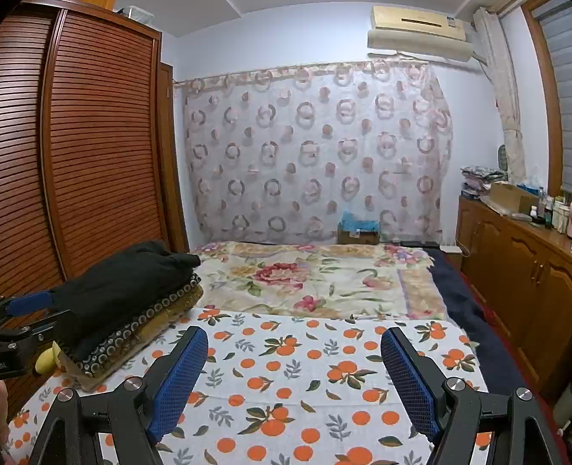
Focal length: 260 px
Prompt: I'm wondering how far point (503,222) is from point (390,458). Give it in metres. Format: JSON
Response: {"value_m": 1.530}

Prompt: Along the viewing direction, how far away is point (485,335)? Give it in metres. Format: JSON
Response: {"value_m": 0.588}

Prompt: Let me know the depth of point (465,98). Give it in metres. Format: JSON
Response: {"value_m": 1.538}

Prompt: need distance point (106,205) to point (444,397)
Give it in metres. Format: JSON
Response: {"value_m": 1.198}

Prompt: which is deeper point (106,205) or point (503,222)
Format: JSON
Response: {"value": "point (503,222)"}

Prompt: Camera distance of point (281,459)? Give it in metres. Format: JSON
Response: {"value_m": 0.193}

